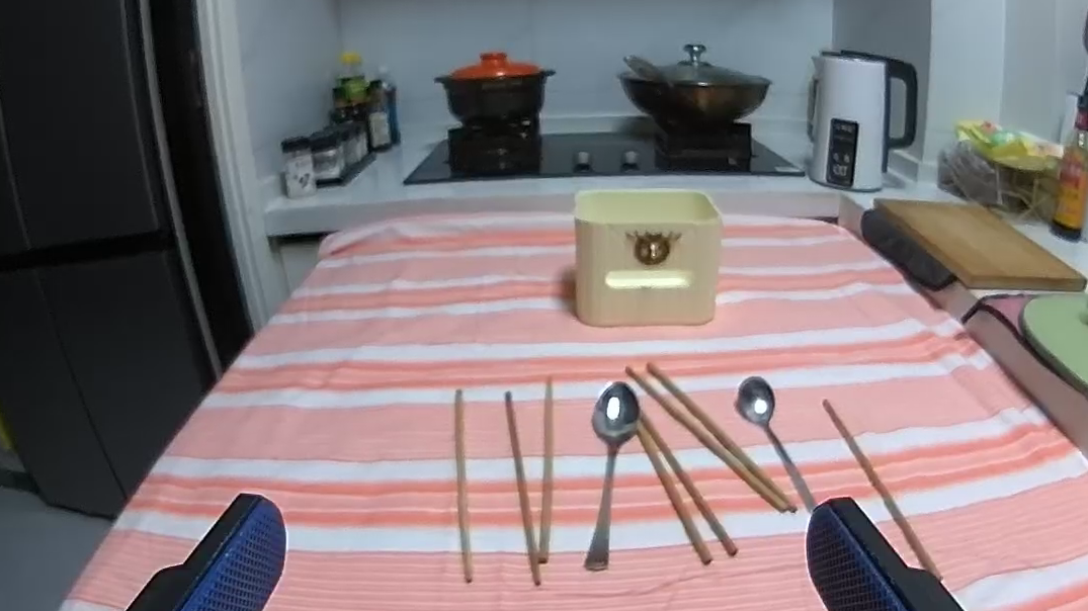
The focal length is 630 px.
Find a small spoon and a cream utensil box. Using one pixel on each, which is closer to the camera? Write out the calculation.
Small spoon: at (617, 405), depth ≈ 53.6 cm
Cream utensil box: at (646, 245), depth ≈ 66.2 cm
Compare the depths: 53.6 < 66.2
Closer: small spoon
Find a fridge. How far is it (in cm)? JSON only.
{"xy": [32, 85], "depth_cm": 86.7}
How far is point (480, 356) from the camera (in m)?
0.659
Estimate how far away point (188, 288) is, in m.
1.047
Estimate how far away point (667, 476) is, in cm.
47.4
